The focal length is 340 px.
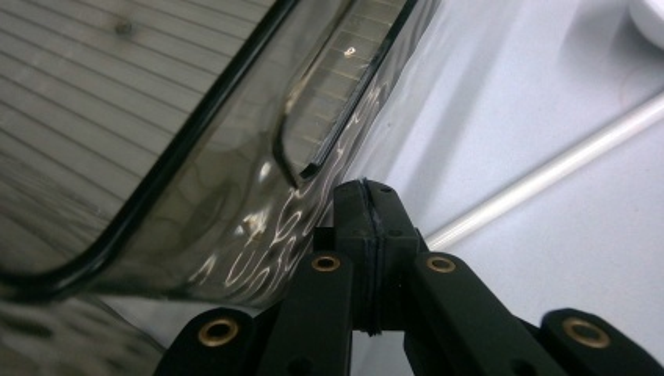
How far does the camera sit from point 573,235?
10.6cm

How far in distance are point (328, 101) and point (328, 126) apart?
0.036ft

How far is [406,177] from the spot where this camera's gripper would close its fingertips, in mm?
21

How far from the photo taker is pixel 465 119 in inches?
4.94

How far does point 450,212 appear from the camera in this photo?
0.373 feet

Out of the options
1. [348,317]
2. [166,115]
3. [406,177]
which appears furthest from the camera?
[166,115]

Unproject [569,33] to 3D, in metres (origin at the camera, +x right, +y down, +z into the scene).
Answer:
(0.094, -0.062, 0.134)

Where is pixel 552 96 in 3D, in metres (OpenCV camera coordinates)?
(0.081, -0.034, 0.125)

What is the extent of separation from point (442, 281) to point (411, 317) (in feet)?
0.04

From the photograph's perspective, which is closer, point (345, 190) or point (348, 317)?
point (348, 317)

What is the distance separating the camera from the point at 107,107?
0.15 metres

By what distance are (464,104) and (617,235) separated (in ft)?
0.21

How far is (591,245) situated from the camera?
0.10 metres

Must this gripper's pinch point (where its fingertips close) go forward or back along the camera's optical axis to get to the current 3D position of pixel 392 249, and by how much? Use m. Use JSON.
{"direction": "back", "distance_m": 0.039}

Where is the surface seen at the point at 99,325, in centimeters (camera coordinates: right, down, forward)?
(-7.0, 4.1, 10.1)

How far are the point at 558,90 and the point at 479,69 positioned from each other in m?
0.03

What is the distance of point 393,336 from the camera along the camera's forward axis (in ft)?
0.33

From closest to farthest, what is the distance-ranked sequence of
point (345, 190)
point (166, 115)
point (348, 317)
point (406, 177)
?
point (348, 317), point (345, 190), point (406, 177), point (166, 115)

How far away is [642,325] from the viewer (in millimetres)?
95

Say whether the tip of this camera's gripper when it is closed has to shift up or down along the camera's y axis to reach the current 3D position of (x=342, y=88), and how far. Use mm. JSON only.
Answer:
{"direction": "up", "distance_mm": 47}

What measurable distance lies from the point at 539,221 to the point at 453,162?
33 mm

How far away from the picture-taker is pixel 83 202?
133 mm

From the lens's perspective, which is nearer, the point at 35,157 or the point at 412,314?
the point at 412,314

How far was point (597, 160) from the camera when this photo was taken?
114mm

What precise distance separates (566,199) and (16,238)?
0.650ft

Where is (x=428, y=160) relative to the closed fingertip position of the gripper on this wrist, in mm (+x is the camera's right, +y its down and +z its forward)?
(25, -17, 8)

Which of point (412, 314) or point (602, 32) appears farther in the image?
point (602, 32)
